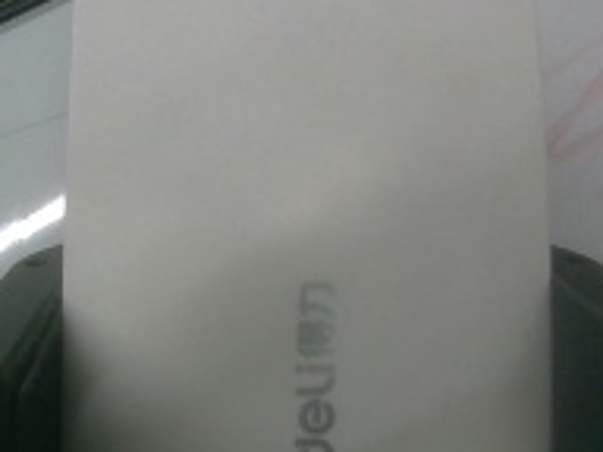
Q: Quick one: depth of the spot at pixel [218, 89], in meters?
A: 0.086 meters.
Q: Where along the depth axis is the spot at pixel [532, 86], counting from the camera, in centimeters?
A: 9.4 centimeters.
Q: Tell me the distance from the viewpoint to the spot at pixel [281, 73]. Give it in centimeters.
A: 8.8 centimeters.
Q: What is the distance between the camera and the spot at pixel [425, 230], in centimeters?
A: 8.8 centimeters.
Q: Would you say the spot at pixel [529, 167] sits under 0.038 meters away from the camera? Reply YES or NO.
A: NO.
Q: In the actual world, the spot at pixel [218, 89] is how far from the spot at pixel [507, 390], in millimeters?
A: 53 millimeters.
